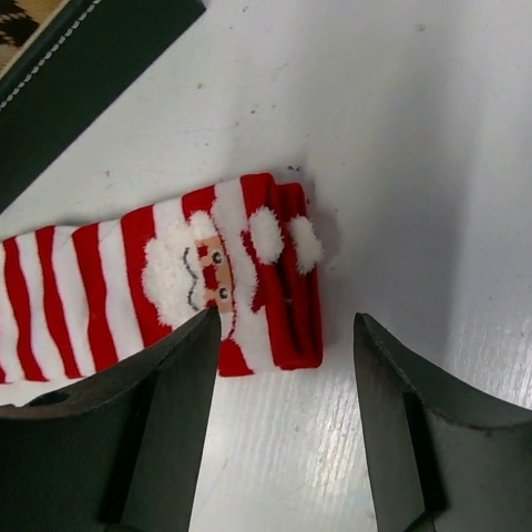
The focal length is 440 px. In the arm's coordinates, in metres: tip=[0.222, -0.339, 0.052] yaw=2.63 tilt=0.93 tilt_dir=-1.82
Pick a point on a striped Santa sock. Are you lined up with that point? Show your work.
Striped Santa sock: pixel (52, 302)
Going straight down, the gripper lands at: (309, 313)
Error right in the image ≈ -0.137 m
Error up in the image ≈ 0.000 m
Image right, in the arm's axes = (cos(yaw), sin(yaw)) = (cos(2.63), sin(2.63)) = (-0.872, 0.490)
Image up, in the arm's axes = (-sin(yaw), cos(yaw)) = (-0.490, -0.872)
Move = error right × image right + error up × image up = -0.137 × (-0.872, 0.490) + 0.000 × (-0.490, -0.872) = (0.119, -0.067) m
Target = tip + move = (0.222, -0.339) + (0.119, -0.067) = (0.341, -0.406) m
Length of the move = √(0.119² + (-0.067)²) = 0.137 m
Lined up (within 0.02 m)? 0.137 ≥ 0.02, so no
